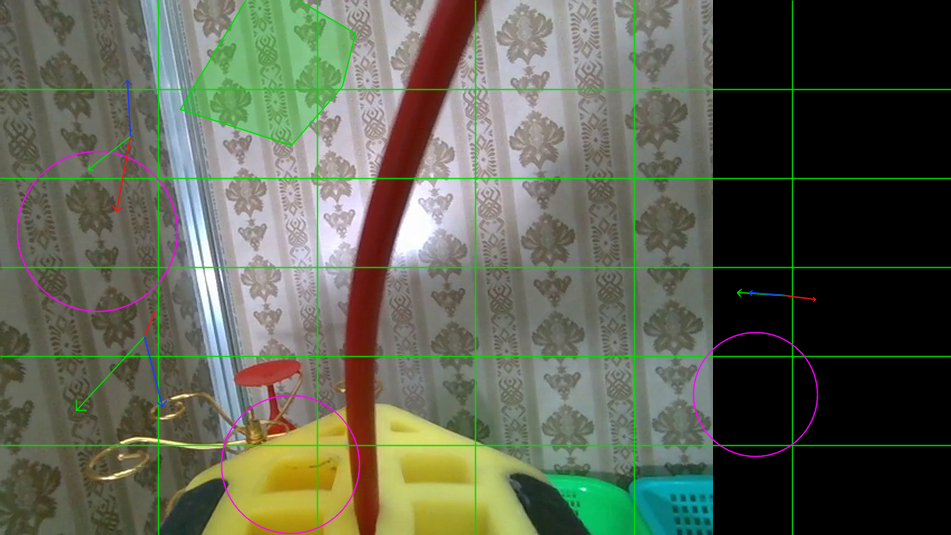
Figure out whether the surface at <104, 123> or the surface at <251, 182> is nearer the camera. the surface at <104, 123>
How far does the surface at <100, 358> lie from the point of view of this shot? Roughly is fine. around 487 millimeters
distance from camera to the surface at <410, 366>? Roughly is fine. around 651 millimeters
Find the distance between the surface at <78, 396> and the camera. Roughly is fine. around 453 millimeters
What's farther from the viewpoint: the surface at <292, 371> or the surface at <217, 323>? the surface at <217, 323>
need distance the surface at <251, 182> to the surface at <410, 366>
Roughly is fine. around 370 millimeters
